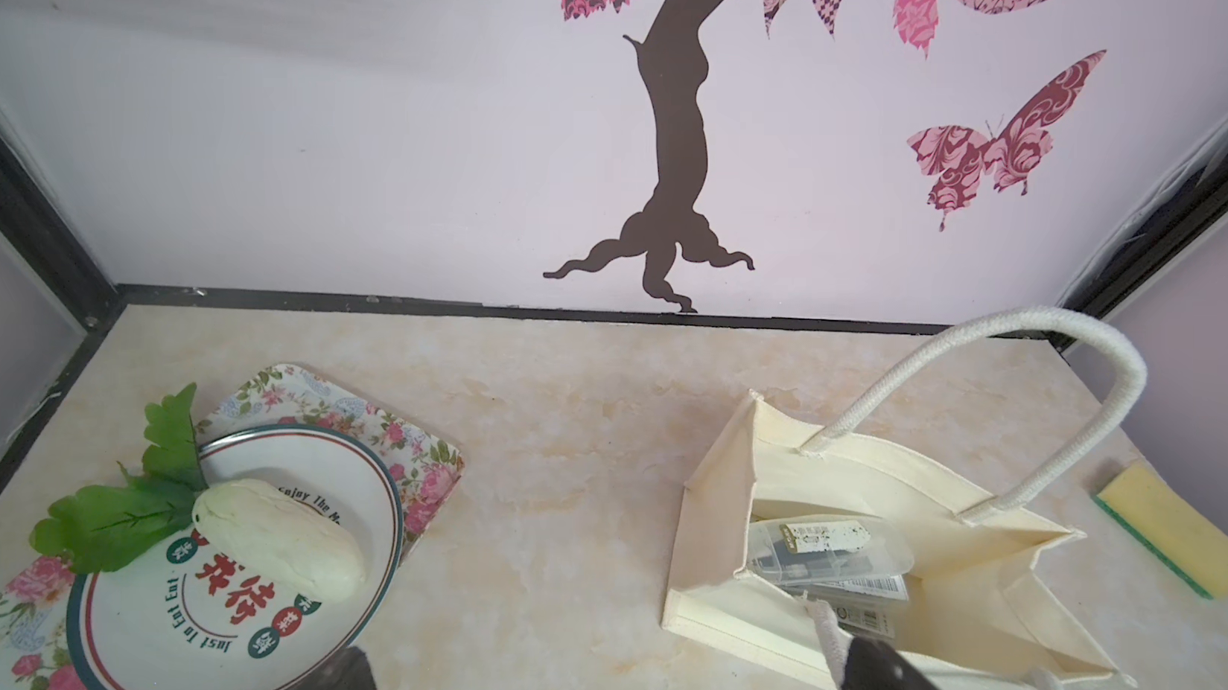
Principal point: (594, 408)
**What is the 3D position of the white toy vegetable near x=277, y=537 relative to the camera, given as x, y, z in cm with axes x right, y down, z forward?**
(-21.3, 8.6, 32.7)

